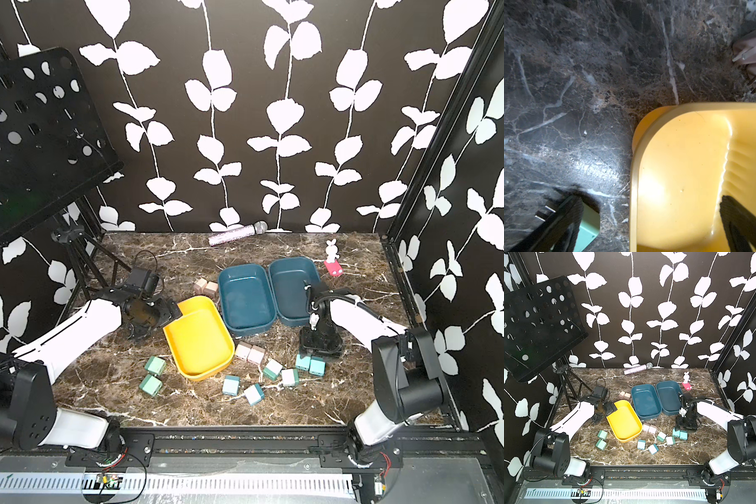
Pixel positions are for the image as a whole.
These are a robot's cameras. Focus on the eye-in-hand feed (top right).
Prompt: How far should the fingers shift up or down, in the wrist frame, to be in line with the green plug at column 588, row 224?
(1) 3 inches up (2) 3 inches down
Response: (2)

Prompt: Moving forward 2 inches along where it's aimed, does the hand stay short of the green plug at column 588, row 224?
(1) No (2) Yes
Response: (1)

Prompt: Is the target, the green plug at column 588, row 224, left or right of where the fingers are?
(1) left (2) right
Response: (1)

